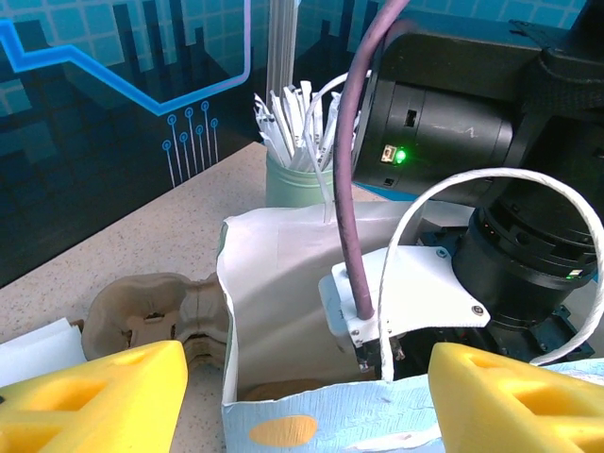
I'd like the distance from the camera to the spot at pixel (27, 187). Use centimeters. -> 45.1
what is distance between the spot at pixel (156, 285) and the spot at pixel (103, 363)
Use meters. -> 0.340
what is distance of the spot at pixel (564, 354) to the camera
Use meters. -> 0.179
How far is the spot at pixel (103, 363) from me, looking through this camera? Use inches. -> 3.0
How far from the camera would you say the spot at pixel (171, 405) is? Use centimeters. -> 8.5
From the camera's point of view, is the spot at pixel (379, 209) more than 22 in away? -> No
